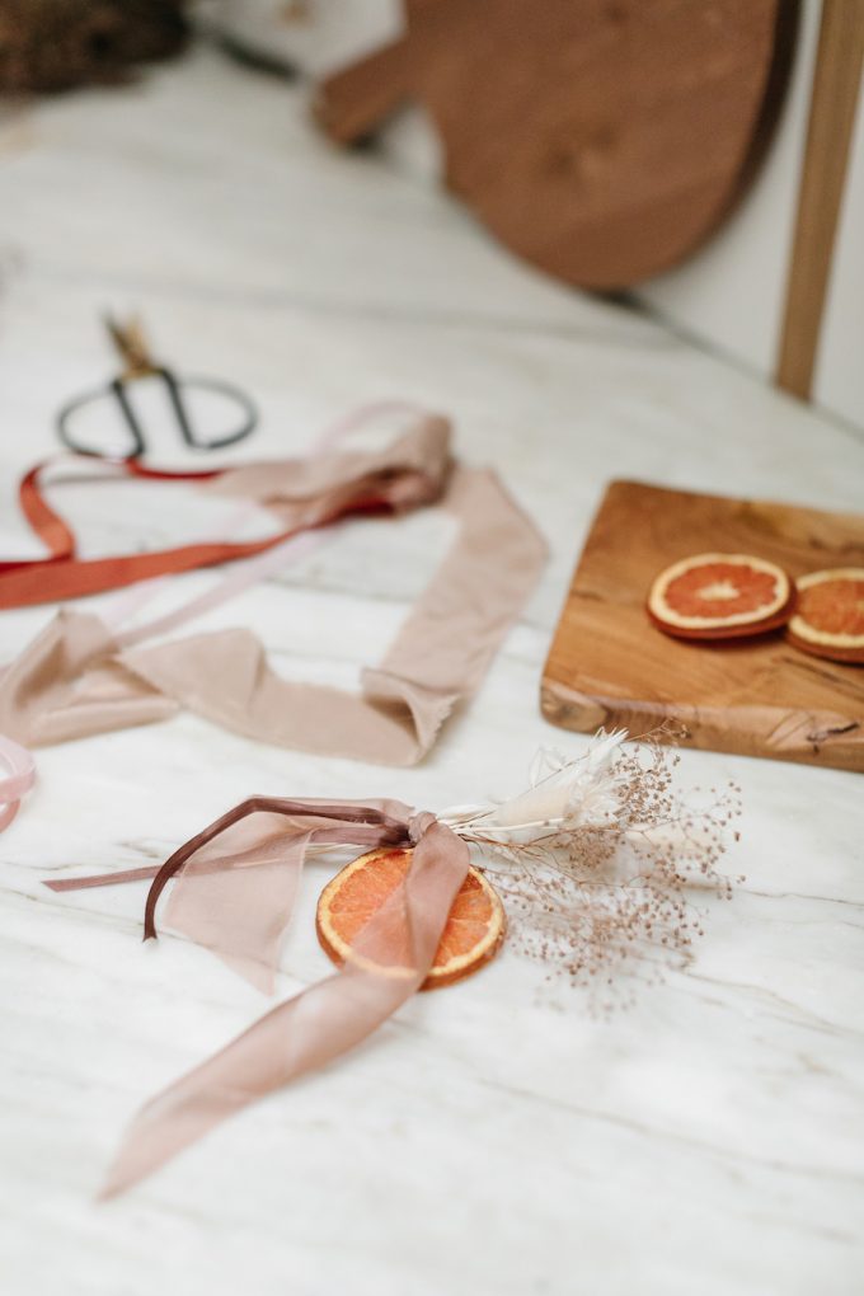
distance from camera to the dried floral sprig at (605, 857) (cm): 67.3
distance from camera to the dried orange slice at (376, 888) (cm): 66.5
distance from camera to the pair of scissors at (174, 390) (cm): 93.3
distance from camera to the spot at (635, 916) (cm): 64.7
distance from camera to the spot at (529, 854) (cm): 68.4
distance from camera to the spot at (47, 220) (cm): 119.3
